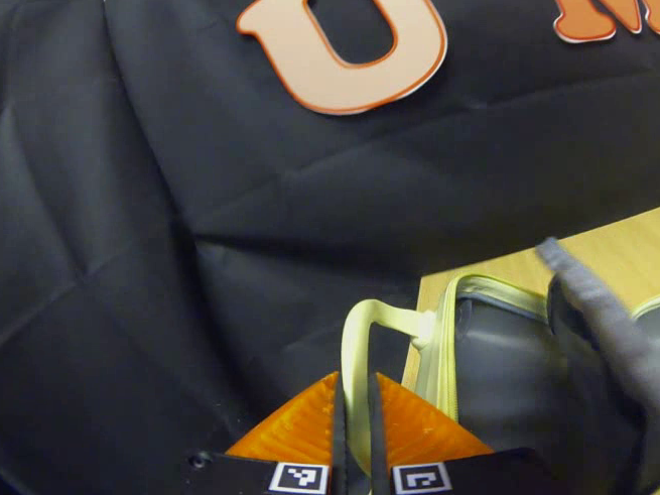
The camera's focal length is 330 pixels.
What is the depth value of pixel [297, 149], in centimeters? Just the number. 58.2
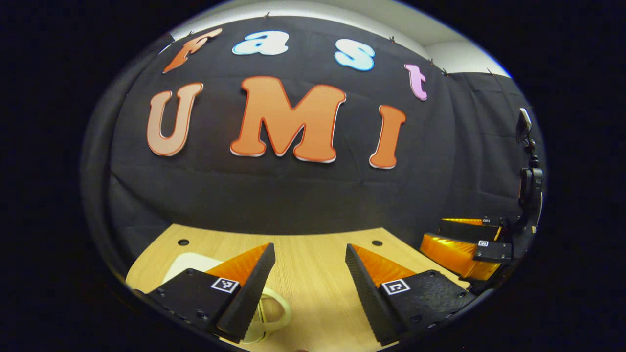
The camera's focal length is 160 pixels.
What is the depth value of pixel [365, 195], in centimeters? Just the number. 71.4
